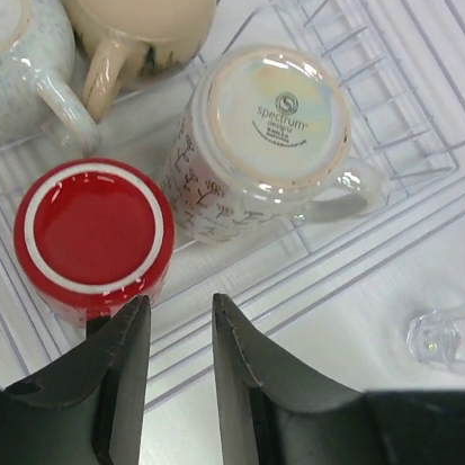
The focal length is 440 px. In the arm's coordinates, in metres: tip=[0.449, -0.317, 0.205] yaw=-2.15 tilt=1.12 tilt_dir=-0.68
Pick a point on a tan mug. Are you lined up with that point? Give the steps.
Tan mug: at (136, 12)
Where the gripper would land, going straight down: (132, 332)
Gap right in the picture ~ -0.013 m
Gap up in the picture ~ 0.175 m
Picture right, in the arm's axes = (cos(yaw), sin(yaw)) = (cos(-2.15), sin(-2.15)) = (-0.547, -0.837)
Picture up, in the arm's axes = (-sin(yaw), cos(yaw)) = (0.837, -0.547)
Move = gap right * picture right + gap up * picture up = -0.013 * (-0.547, -0.837) + 0.175 * (0.837, -0.547) = (0.154, -0.085) m
Target = tip + move = (0.449, -0.317) + (0.154, -0.085) = (0.603, -0.402) m
Length of the move = sqrt(0.154**2 + (-0.085)**2) = 0.176 m
Lined up (within 0.02 m)? 0.176 >= 0.02, so no
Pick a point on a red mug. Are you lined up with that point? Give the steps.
Red mug: at (95, 240)
Where the gripper would land, going straight down: (132, 332)
Gap right in the picture ~ -0.030 m
Gap up in the picture ~ 0.040 m
Picture right, in the arm's axes = (cos(yaw), sin(yaw)) = (cos(-2.15), sin(-2.15)) = (-0.547, -0.837)
Picture up, in the arm's axes = (-sin(yaw), cos(yaw)) = (0.837, -0.547)
Move = gap right * picture right + gap up * picture up = -0.030 * (-0.547, -0.837) + 0.040 * (0.837, -0.547) = (0.050, 0.003) m
Target = tip + move = (0.449, -0.317) + (0.050, 0.003) = (0.499, -0.314) m
Length of the move = sqrt(0.050**2 + 0.003**2) = 0.050 m
Lined up (within 0.02 m)? 0.050 >= 0.02, so no
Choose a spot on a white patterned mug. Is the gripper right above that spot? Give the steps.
White patterned mug: at (261, 149)
Where the gripper would land, going straight down: (132, 332)
Gap right in the picture ~ 0.047 m
Gap up in the picture ~ 0.081 m
Picture right, in the arm's axes = (cos(yaw), sin(yaw)) = (cos(-2.15), sin(-2.15)) = (-0.547, -0.837)
Picture up, in the arm's axes = (-sin(yaw), cos(yaw)) = (0.837, -0.547)
Move = gap right * picture right + gap up * picture up = 0.047 * (-0.547, -0.837) + 0.081 * (0.837, -0.547) = (0.042, -0.084) m
Target = tip + move = (0.449, -0.317) + (0.042, -0.084) = (0.491, -0.401) m
Length of the move = sqrt(0.042**2 + (-0.084)**2) = 0.094 m
Lined up (within 0.02 m)? 0.094 >= 0.02, so no
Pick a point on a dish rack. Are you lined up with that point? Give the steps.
Dish rack: at (398, 80)
Where the gripper would land, going straight down: (132, 332)
Gap right in the picture ~ 0.242 m
Gap up in the picture ~ 0.233 m
Picture right, in the arm's axes = (cos(yaw), sin(yaw)) = (cos(-2.15), sin(-2.15)) = (-0.547, -0.837)
Picture up, in the arm's axes = (-sin(yaw), cos(yaw)) = (0.837, -0.547)
Move = gap right * picture right + gap up * picture up = 0.242 * (-0.547, -0.837) + 0.233 * (0.837, -0.547) = (0.063, -0.330) m
Target = tip + move = (0.449, -0.317) + (0.063, -0.330) = (0.512, -0.647) m
Length of the move = sqrt(0.063**2 + (-0.330)**2) = 0.336 m
Lined up (within 0.02 m)? 0.336 >= 0.02, so no
